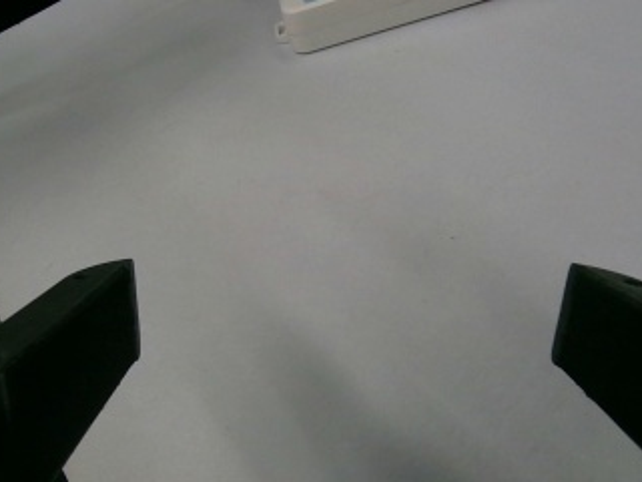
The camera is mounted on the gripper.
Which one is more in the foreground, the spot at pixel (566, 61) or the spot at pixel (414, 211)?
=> spot at pixel (414, 211)
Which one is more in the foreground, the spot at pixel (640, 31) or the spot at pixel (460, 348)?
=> spot at pixel (460, 348)
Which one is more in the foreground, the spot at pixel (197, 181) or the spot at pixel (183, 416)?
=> spot at pixel (183, 416)
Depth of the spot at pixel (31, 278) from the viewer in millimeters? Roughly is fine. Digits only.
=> 220
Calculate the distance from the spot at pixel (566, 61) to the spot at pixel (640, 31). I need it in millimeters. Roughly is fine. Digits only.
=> 37
